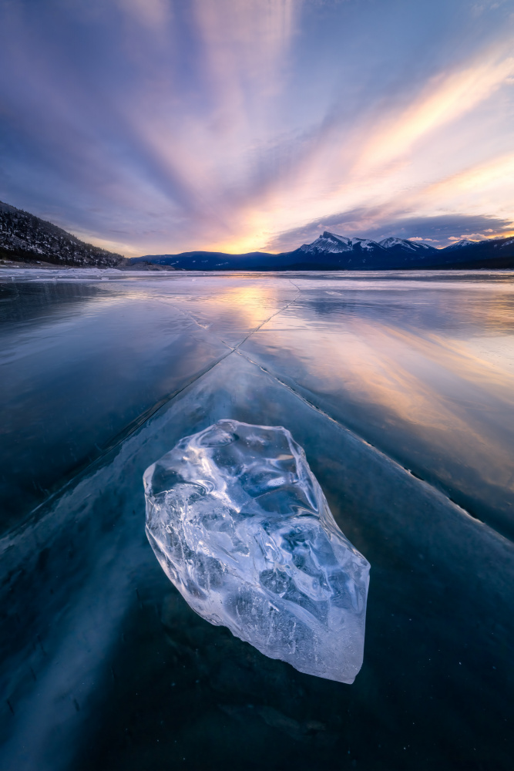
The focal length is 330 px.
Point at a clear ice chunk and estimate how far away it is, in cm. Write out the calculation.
Pixel: (260, 547)
Opposite edges: (181, 441), (354, 677)
Size in pixels = √((354 − 181)² + (677 − 441)²) = 293 px
Actual size ≈ 38.0 cm
Depth = focal length × actual size / size in pixels = 330 × 38.0 / 293 = 42.8 cm
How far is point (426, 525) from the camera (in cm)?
48.4
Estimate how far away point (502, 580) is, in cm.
42.5
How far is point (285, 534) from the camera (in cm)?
43.2
